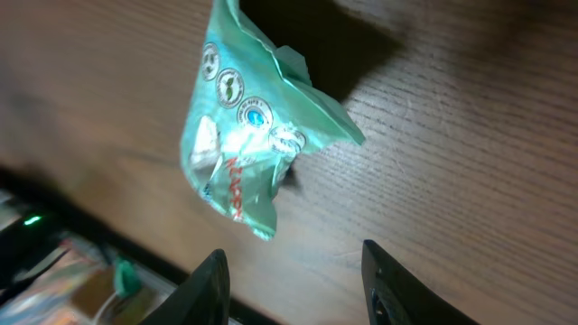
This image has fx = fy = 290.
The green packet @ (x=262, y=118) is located 0.051 m from the end effector's fingertips.
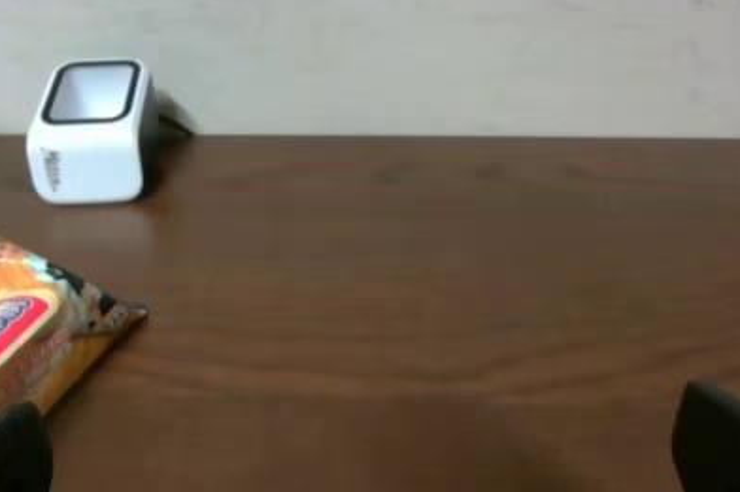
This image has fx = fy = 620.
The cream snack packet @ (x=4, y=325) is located 0.248 m from the end effector's fingertips.
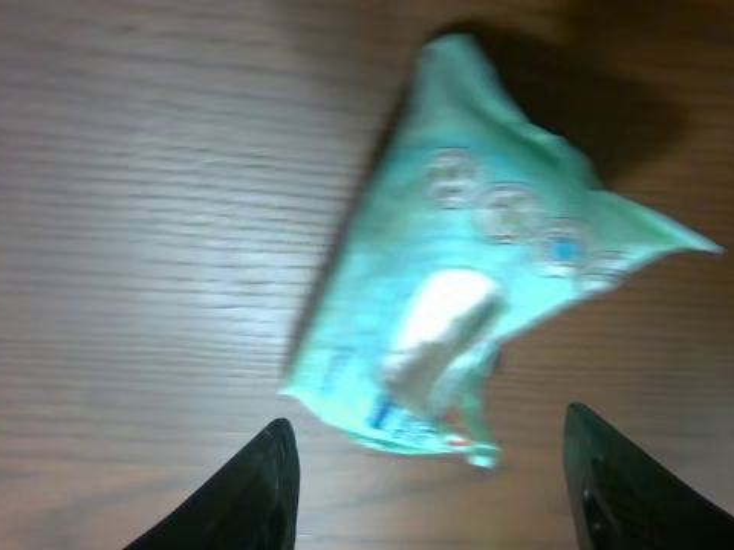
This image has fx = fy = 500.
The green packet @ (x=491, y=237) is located 0.050 m from the end effector's fingertips.
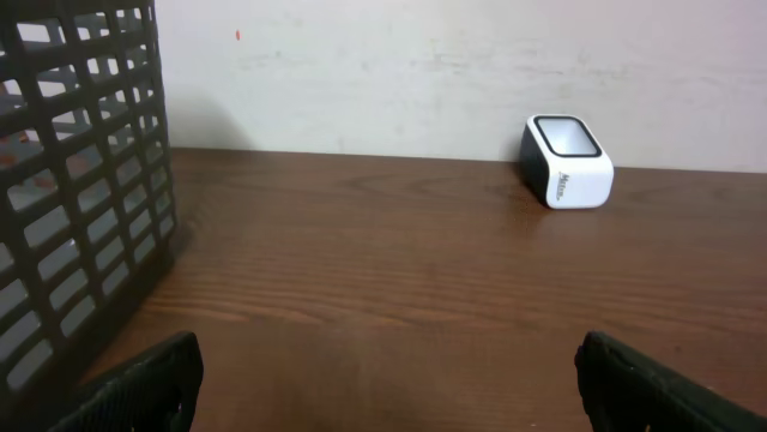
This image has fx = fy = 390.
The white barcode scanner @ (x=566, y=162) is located 0.449 m from the end effector's fingertips.
